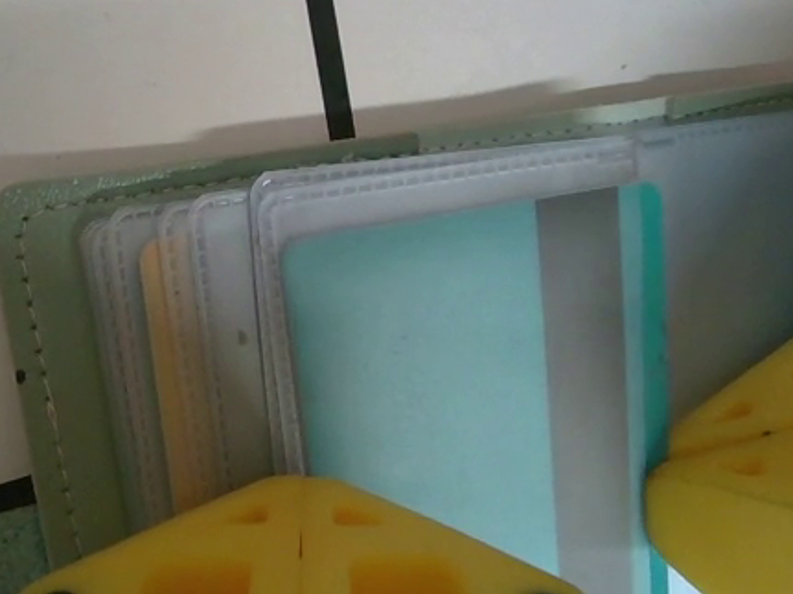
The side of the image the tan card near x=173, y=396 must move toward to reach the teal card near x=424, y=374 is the right.
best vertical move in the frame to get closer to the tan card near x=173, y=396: up
